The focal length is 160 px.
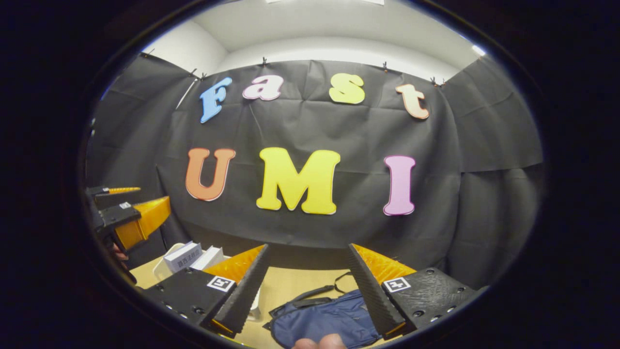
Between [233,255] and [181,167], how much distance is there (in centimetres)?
58.1

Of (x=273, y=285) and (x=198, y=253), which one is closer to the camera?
(x=198, y=253)

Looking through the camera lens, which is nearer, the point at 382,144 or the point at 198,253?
the point at 198,253

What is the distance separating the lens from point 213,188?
666 millimetres

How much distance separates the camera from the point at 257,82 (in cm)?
69.7

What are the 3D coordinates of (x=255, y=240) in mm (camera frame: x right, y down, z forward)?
(-239, 270, 686)

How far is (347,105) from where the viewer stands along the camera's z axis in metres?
0.670

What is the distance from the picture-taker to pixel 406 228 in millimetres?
645

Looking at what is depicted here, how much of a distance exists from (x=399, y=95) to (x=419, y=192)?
616mm

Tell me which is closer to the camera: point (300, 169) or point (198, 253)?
point (198, 253)

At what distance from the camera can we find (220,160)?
26.57 inches

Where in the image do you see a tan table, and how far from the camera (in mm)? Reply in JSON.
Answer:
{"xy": [290, 286], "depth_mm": 581}

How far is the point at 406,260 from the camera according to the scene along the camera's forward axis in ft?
2.142

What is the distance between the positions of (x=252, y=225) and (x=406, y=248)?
0.779 metres

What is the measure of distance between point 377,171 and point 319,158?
0.264m

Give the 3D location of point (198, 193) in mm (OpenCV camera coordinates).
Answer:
(-526, 20, 647)

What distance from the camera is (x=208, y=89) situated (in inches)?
25.42

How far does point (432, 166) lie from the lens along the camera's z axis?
0.623 m
